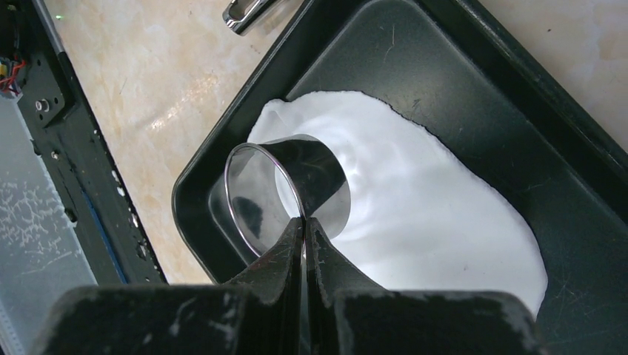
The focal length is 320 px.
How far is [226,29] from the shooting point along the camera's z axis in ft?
0.71

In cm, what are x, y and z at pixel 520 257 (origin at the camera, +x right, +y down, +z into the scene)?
(10.1, 3.8, 15.5)

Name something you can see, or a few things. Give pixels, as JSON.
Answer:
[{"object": "shiny metal ring cutter", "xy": [285, 185]}]

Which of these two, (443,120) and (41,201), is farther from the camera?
(41,201)

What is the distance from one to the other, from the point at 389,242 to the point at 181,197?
15.8 centimetres

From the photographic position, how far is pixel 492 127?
0.16 metres

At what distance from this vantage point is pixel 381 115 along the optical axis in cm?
18.0

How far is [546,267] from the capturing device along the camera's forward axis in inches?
6.31

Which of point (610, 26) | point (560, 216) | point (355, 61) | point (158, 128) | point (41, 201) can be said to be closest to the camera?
point (610, 26)

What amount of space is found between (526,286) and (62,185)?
0.44 m

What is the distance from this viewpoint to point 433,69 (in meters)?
0.16

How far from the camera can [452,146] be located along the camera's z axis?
0.550ft

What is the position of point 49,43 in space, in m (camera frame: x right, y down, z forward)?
(-0.261, -0.134, 0.311)

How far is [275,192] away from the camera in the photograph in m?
0.20

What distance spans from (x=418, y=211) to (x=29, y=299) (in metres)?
0.61

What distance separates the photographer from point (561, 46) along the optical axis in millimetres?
138

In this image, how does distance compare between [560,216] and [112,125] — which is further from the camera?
[112,125]

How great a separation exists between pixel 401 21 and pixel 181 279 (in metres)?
0.29
